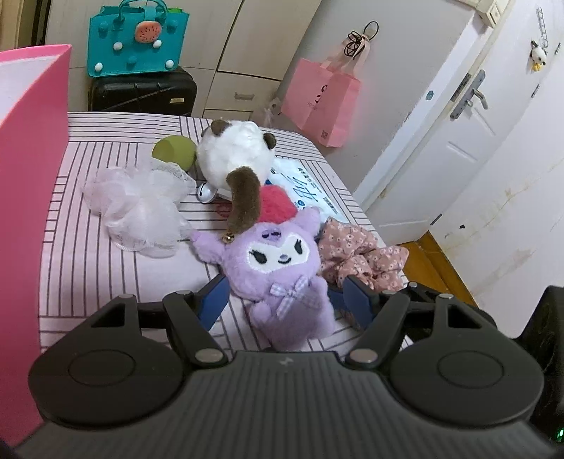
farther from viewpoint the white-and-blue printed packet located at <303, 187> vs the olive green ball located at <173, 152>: the white-and-blue printed packet
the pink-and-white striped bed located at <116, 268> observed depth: 15.5 cm
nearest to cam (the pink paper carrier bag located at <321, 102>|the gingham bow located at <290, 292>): the gingham bow
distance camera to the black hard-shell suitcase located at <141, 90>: 60.7 cm
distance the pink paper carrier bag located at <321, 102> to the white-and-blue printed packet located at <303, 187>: 68.9 cm
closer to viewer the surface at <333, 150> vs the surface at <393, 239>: the surface at <333, 150>
